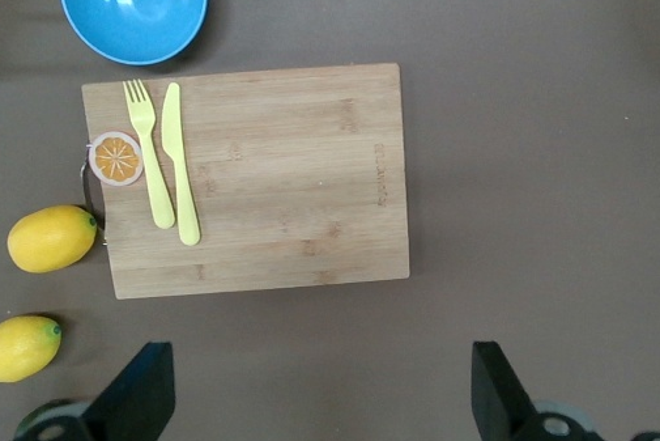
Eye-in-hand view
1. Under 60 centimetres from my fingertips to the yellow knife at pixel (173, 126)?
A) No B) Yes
B
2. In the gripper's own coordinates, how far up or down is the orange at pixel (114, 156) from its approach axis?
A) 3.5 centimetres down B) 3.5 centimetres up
B
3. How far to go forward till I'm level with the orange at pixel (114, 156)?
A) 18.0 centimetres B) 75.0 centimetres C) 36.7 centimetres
C
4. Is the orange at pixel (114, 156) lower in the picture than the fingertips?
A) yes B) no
B
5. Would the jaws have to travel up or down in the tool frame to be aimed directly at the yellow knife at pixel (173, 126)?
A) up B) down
A
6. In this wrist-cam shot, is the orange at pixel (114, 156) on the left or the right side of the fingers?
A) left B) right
A
